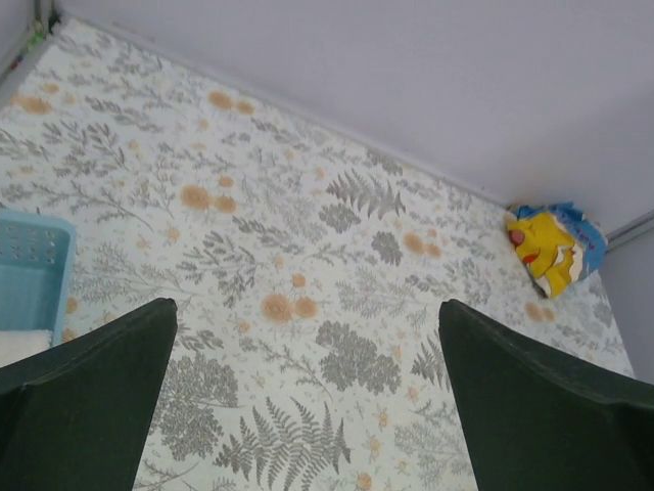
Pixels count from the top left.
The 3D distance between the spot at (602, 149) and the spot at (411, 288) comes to 47.3 centimeters.
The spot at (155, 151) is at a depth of 58.6 centimeters.
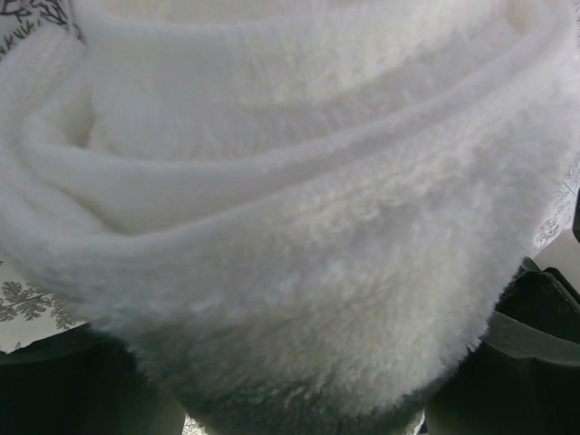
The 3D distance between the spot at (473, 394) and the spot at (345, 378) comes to 3.3 centimeters.
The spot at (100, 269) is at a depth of 6.5 centimeters.
